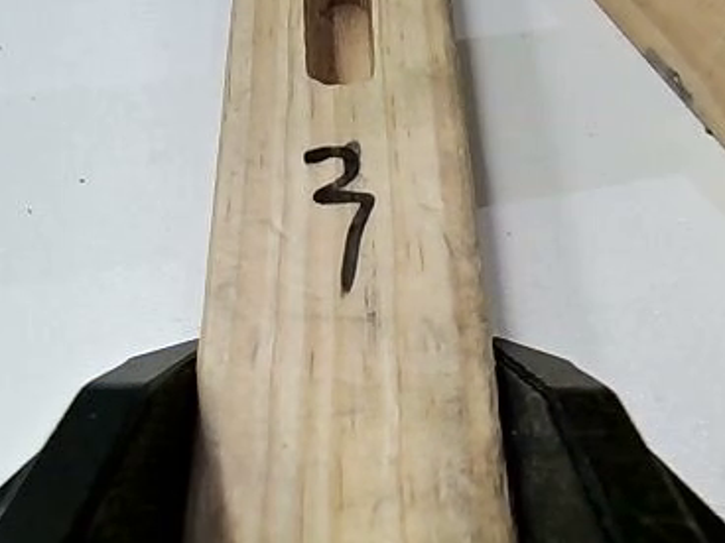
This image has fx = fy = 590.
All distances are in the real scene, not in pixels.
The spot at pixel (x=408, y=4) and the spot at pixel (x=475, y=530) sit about 0.09 meters from each other.
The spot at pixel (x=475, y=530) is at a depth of 0.07 meters.
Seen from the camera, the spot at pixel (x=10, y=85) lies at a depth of 0.15 meters.
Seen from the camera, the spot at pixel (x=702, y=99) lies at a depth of 0.14 meters.
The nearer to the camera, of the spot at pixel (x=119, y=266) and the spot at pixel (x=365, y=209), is the spot at pixel (x=365, y=209).
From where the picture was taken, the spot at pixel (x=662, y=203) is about 0.13 meters away.
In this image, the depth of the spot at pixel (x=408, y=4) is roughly 0.11 meters.
